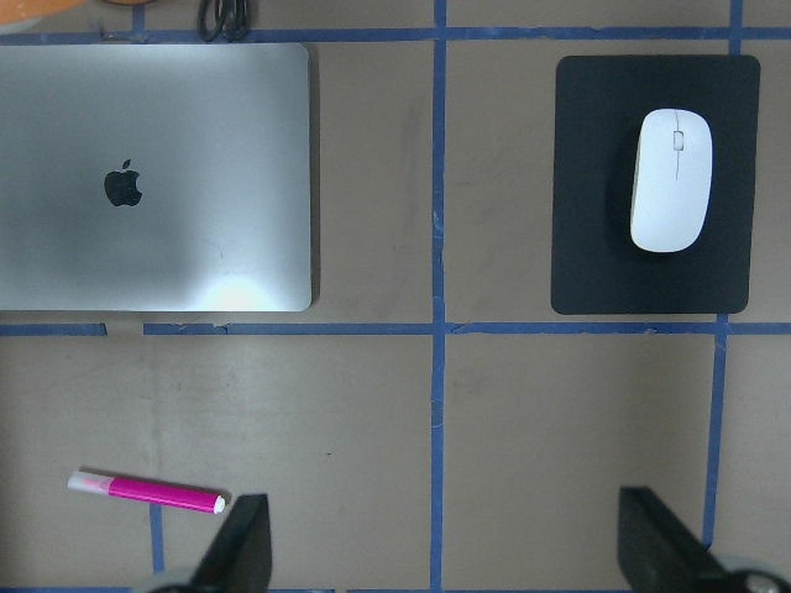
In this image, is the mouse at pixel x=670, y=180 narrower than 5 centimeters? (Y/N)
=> N
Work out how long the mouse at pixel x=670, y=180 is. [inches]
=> 4.4 inches
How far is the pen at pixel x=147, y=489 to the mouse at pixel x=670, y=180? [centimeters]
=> 49.5 centimeters
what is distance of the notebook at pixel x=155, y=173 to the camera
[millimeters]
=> 461 millimeters
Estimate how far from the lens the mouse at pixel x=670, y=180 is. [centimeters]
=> 43.9 centimeters
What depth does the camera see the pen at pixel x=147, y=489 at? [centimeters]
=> 49.0 centimeters
